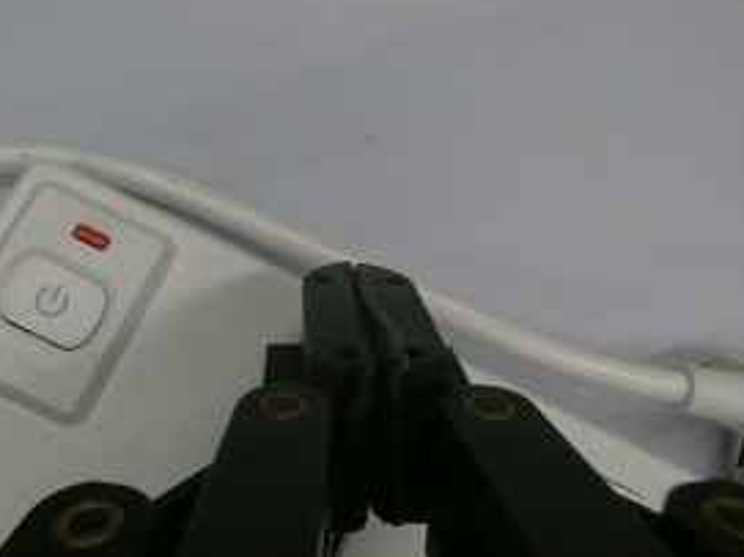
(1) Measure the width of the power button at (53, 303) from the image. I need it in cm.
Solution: 1.8 centimeters or so.
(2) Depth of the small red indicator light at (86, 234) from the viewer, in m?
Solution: Approximately 0.110 meters.
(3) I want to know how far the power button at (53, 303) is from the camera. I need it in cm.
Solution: It's about 10.6 centimeters away.
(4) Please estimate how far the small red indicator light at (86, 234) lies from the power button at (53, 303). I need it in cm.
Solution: Close to 1.4 centimeters.
